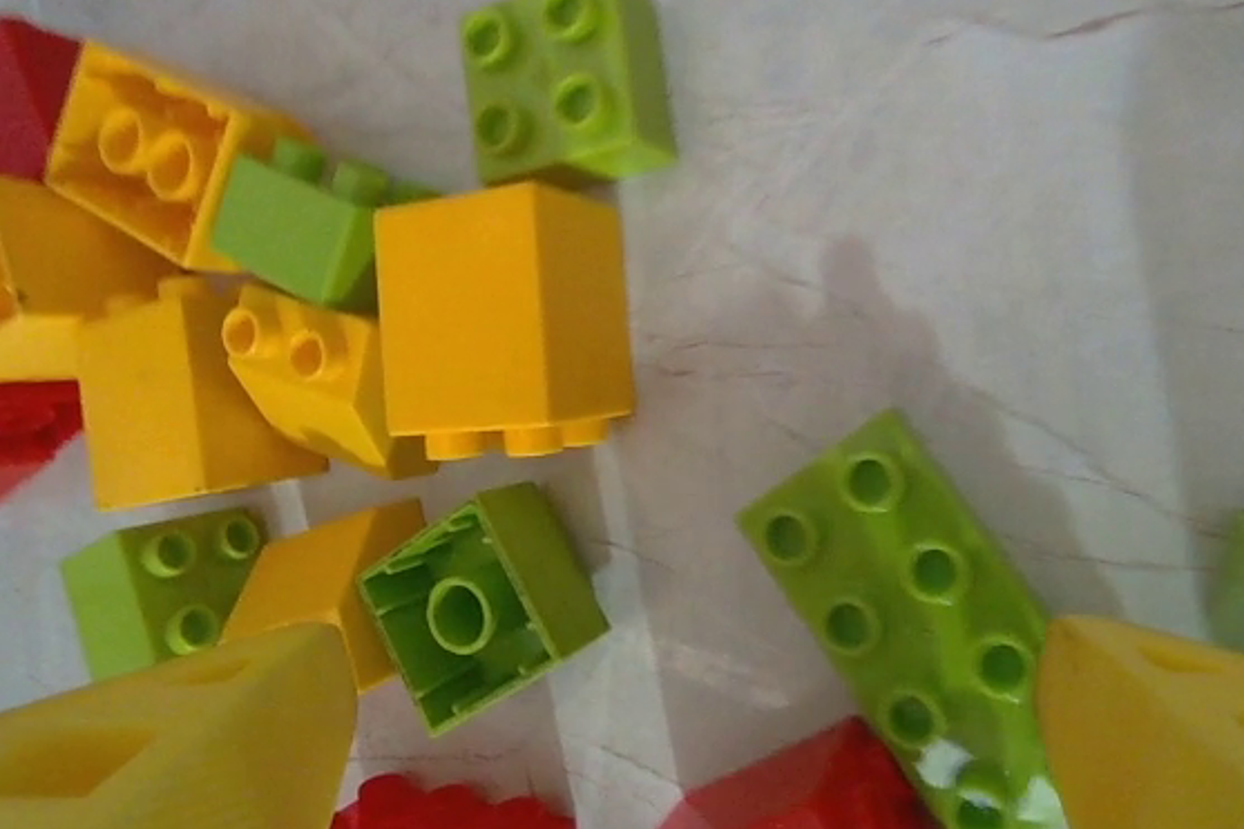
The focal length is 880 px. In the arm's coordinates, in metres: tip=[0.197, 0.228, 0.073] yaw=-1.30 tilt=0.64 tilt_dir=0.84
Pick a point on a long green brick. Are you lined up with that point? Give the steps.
Long green brick: at (912, 579)
Spot straight below the gripper: (807, 576)
Offset right in the picture ≈ 0.016 m
Offset up in the picture ≈ 0.002 m
Picture right, in the arm's axes = (cos(yaw), sin(yaw)) = (cos(-1.30), sin(-1.30)) = (0.267, -0.964)
Picture up, in the arm's axes = (-sin(yaw), cos(yaw)) = (0.964, 0.267)
Move = offset right · picture right + offset up · picture up = 0.016 · (0.267, -0.964) + 0.002 · (0.964, 0.267) = (0.006, -0.015) m
New position = tip + move = (0.197, 0.228) + (0.006, -0.015) = (0.203, 0.213) m
Length of the move = √(0.006² + (-0.015)²) = 0.016 m
Lined up (within 0.02 m)? 0.016 < 0.02, so yes
